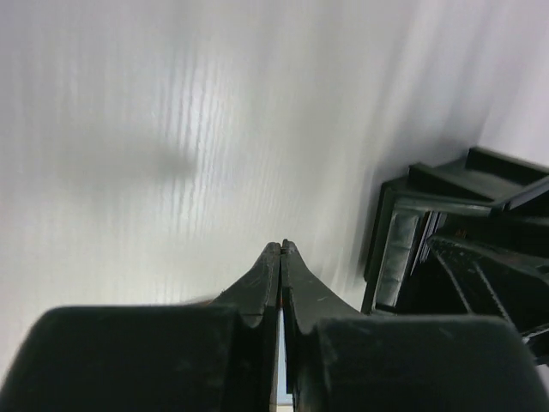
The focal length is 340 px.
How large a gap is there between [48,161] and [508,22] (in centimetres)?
33.8

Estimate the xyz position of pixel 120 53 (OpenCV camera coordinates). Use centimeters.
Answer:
(-6.2, -6.0, 13.0)

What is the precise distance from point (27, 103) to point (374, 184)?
0.715 feet

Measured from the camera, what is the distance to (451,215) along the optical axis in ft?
0.836

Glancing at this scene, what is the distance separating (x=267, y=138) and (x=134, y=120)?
0.070m

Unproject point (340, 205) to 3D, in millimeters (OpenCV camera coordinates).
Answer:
(45, -1, 247)

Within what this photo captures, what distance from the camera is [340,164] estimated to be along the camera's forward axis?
0.228m

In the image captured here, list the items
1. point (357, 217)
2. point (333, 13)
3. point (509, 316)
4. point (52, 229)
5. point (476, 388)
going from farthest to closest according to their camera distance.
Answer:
point (357, 217) > point (509, 316) > point (333, 13) > point (52, 229) > point (476, 388)

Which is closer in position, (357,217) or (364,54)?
(364,54)

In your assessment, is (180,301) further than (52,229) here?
Yes

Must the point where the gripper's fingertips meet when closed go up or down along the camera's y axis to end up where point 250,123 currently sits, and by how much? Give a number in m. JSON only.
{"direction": "up", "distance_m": 0.063}

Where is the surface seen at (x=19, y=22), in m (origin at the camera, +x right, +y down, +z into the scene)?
(-0.086, -0.061, 0.111)

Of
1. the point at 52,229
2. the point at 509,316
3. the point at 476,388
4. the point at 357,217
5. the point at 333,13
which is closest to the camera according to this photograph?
the point at 476,388

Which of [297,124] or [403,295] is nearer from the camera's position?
[297,124]

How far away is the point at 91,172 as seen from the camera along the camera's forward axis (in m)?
0.143

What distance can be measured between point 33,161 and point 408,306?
0.891 feet

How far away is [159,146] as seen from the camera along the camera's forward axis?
154mm

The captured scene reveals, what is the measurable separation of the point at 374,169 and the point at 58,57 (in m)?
0.203

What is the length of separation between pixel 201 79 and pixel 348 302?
0.244m

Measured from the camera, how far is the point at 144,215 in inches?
6.48

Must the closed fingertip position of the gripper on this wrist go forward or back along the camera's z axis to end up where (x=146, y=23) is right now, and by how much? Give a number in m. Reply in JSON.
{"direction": "back", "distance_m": 0.019}

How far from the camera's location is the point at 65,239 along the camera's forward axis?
0.148 m

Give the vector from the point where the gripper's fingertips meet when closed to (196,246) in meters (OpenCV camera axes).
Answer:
(-0.048, 0.004, 0.041)

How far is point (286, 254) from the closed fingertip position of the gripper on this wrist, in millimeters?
26

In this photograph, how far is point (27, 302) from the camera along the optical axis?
0.492 ft

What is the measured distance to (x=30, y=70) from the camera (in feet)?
0.385

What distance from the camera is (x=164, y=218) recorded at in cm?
17.1
